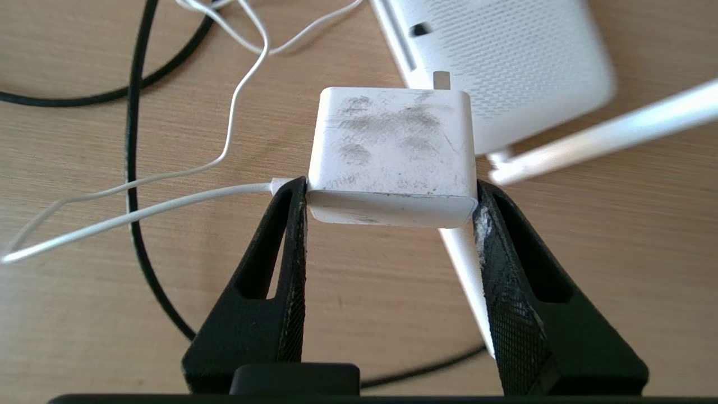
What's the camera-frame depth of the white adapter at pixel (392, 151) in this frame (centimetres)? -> Around 11.5 cm.
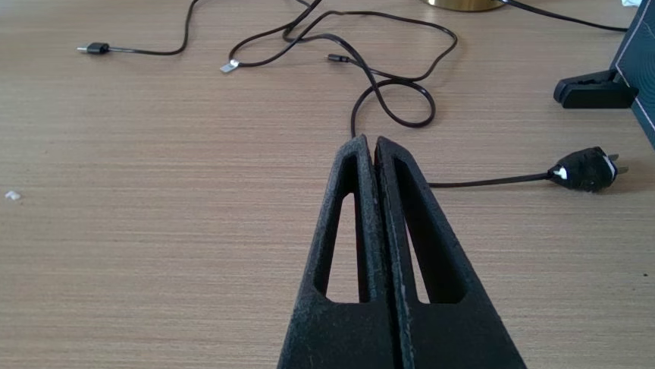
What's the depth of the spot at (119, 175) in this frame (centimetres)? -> Around 38.9 cm.
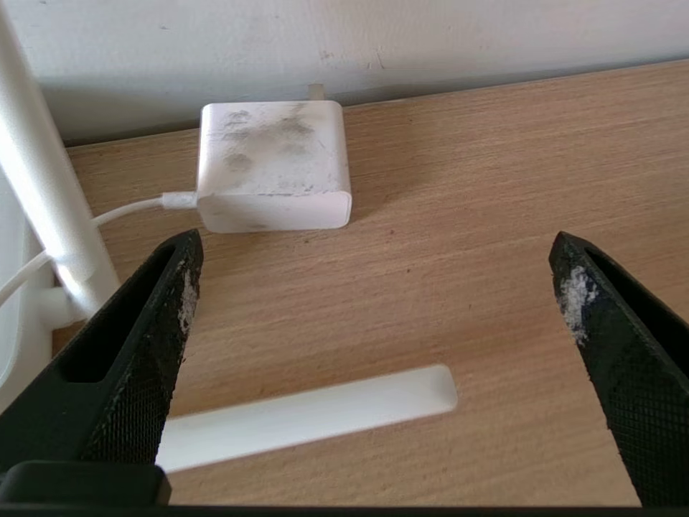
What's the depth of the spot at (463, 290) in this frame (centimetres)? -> Around 21.6 cm.
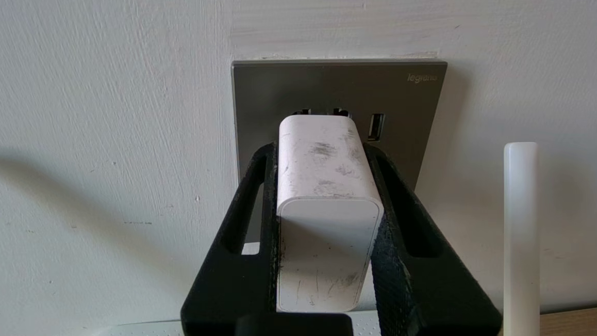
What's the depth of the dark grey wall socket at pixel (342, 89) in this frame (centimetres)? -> Around 13.2 cm.
